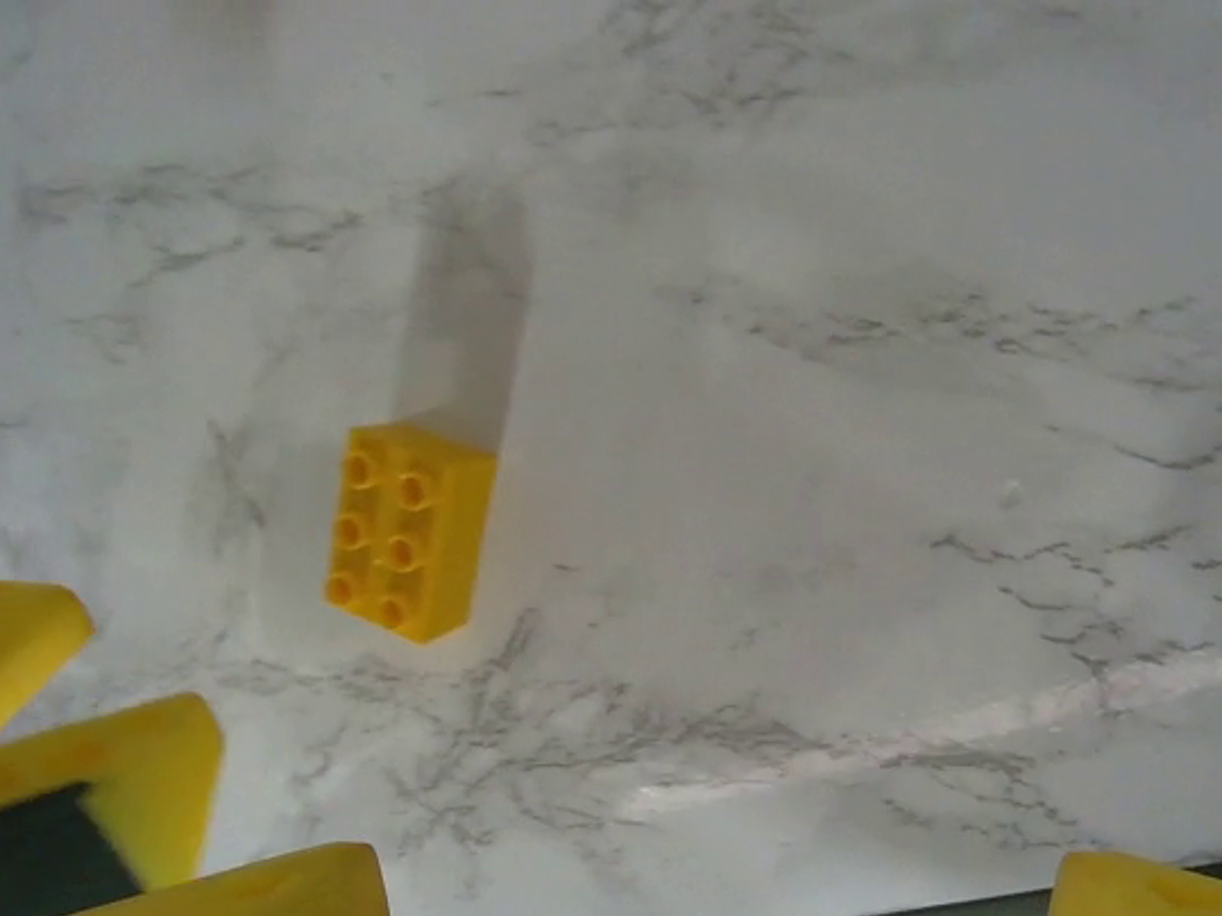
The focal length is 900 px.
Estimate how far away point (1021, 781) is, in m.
0.199
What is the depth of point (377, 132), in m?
0.219
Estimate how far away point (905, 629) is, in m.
0.201
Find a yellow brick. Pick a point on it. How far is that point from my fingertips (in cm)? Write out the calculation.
Where the fingertips would meet: at (719, 896), depth ≈ 9.3 cm
Yellow brick: at (413, 499), depth ≈ 21.3 cm
Ahead = object depth - fingertip depth = 21.3 - 9.3 = 12.0 cm
Right of the fingertips ≈ -7.2 cm
Down from the fingertips ≈ -4.8 cm
Distance = √(ahead² + right² + down²) = √(12.0² + (-7.2)² + (-4.8)²) = 14.8 cm
